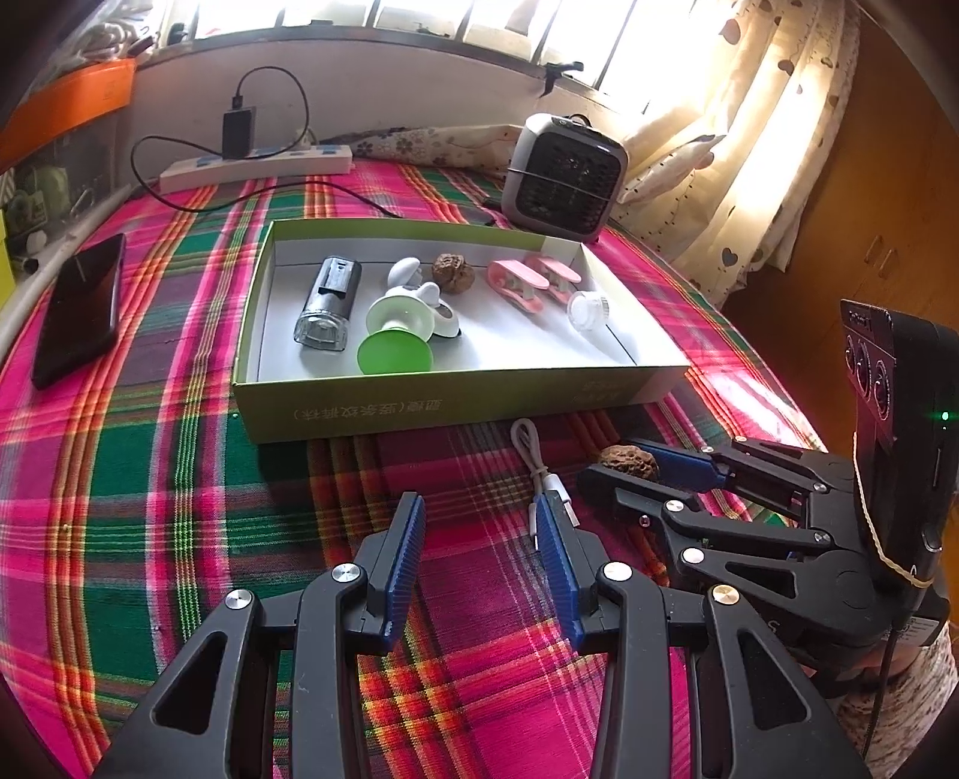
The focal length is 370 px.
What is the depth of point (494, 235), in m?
0.254
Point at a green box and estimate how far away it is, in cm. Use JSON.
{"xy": [301, 407], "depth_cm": 12.4}
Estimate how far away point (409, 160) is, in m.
0.449
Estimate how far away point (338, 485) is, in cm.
13.6
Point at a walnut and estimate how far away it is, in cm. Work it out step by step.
Position in the image: (454, 274)
Edge pixels: (432, 273), (475, 273)
Size in pixels = 475 − 432 = 43 px
Real size ≈ 2.7 cm
Depth = focal length × real size ÷ size in pixels = 370 × 2.7 ÷ 43 = 23.2 cm
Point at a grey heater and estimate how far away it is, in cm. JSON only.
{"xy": [564, 180], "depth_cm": 31.9}
